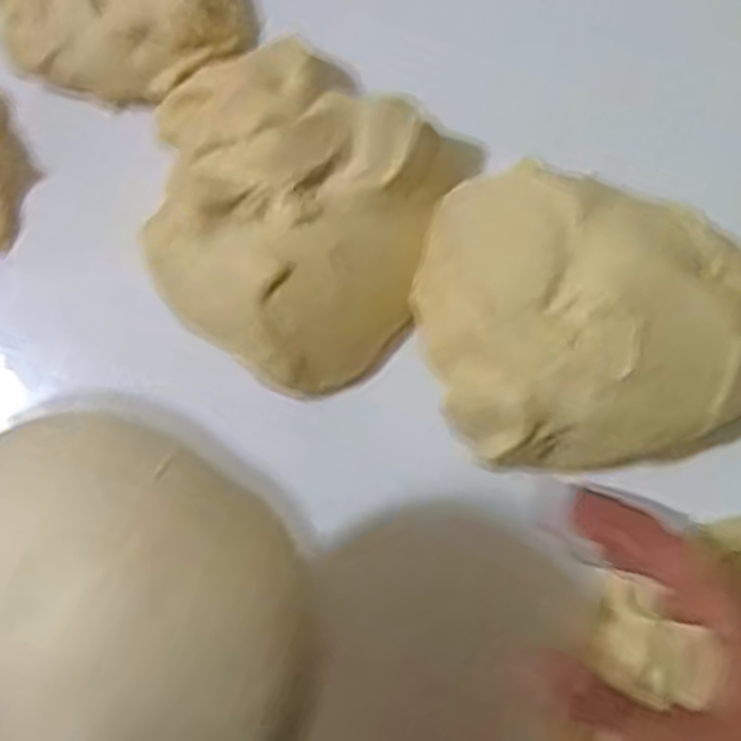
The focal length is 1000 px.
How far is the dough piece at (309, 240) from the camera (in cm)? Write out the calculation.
Edge pixels: (154, 112), (421, 258)
Real size: about 18.2 cm
Apparent size = sqrt((421 - 154)^2 + (258 - 112)^2) = 304 px
Distance from the camera = focal length * real size / apparent size = 1000 * 18.2 / 304 = 59.9 cm
